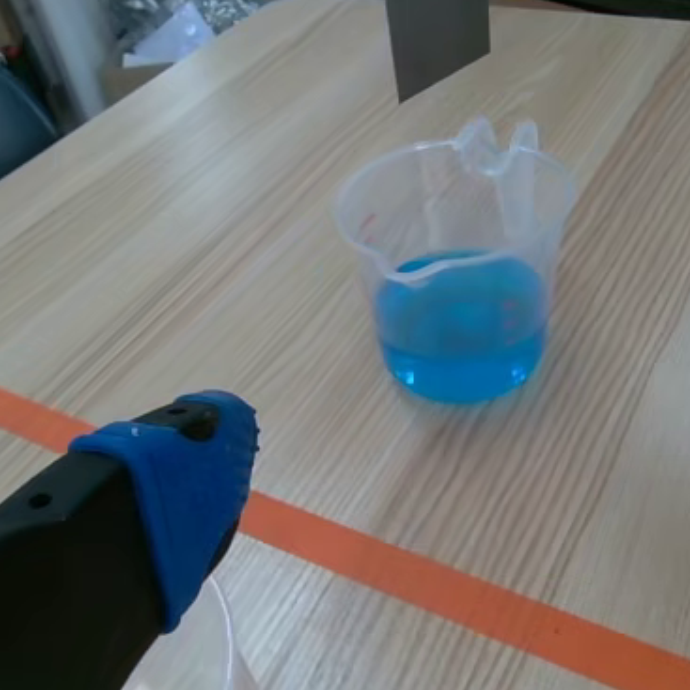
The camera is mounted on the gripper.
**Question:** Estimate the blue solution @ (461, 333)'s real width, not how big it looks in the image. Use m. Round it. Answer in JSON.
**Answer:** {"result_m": 0.07}

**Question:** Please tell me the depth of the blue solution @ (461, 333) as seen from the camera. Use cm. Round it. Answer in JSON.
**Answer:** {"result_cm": 29}

